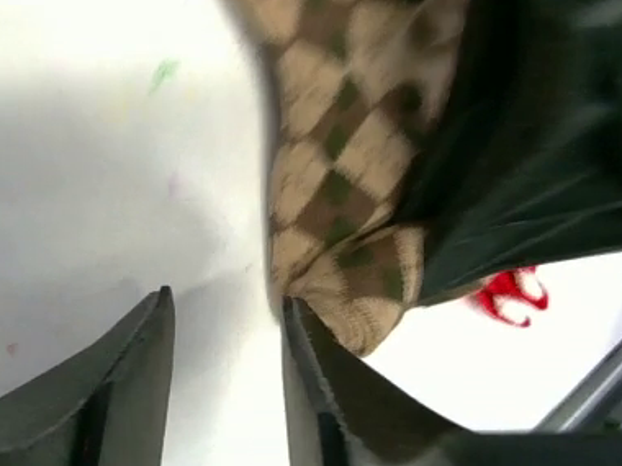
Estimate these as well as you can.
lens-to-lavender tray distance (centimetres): Lavender tray not found.
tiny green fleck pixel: (159, 76)
